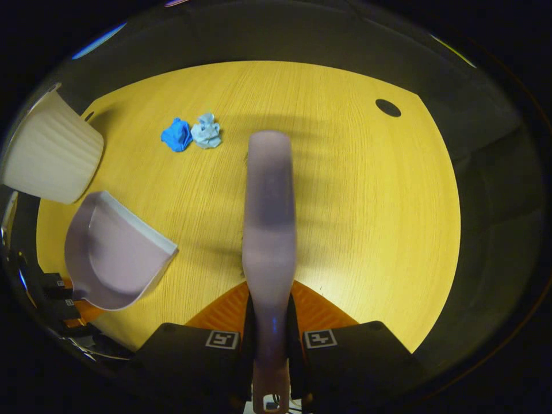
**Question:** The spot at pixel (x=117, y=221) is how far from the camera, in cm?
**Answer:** 19.9 cm.

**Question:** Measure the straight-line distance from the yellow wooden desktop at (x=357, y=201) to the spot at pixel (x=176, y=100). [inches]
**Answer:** 14.7 in.

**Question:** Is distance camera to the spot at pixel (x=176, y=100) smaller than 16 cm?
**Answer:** Nope.

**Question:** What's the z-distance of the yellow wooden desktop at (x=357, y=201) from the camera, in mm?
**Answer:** 212 mm.

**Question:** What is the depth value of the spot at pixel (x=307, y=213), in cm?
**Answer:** 20.9 cm.

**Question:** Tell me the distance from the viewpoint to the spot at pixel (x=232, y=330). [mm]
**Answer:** 72 mm.

